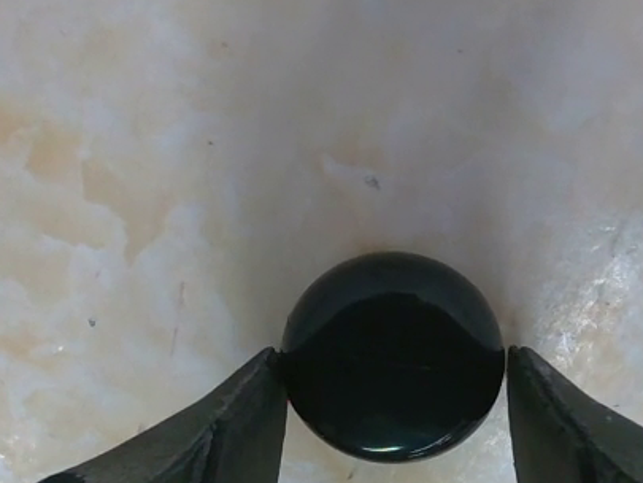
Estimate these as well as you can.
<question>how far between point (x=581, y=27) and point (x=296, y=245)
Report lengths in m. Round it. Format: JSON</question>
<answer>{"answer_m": 0.08}</answer>
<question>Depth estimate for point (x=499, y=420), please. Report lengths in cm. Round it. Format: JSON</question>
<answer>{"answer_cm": 15}</answer>
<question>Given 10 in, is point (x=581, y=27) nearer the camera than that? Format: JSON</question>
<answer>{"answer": true}</answer>
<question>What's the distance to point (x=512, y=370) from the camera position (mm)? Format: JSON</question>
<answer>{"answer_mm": 128}</answer>
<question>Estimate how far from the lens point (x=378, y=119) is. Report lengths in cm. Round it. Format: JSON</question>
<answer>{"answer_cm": 13}</answer>
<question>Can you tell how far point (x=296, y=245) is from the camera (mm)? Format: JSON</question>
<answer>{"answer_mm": 145}</answer>
